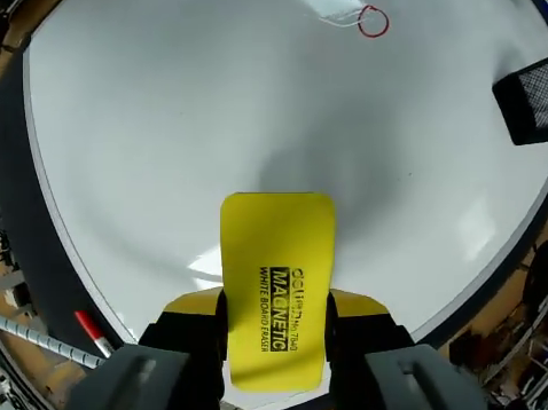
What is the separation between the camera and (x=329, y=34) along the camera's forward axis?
15.1 cm

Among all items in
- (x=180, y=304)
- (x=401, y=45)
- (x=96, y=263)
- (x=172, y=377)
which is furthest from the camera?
(x=96, y=263)

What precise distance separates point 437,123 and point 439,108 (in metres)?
0.01

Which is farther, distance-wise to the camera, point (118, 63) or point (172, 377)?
point (118, 63)

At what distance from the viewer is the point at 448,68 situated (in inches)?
5.91

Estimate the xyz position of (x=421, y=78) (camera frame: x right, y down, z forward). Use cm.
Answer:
(12.3, -10.3, 15.3)

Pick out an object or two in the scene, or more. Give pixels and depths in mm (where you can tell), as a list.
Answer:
- cup [541, 101]
- board [167, 103]: 159 mm
- eraser [279, 251]: 99 mm

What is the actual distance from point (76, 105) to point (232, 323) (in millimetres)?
233

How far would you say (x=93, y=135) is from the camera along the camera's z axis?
162 mm

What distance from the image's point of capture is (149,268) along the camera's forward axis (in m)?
0.17

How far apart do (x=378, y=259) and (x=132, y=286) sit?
0.20 m

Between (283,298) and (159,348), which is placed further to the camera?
(283,298)

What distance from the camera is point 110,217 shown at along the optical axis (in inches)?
6.66

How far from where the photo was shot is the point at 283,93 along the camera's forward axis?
157mm

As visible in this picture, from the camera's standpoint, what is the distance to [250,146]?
162 mm

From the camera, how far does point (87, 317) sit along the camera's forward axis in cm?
18.2

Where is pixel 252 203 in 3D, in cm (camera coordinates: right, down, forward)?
(-0.9, -0.1, 10.0)

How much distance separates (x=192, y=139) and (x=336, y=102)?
107 millimetres
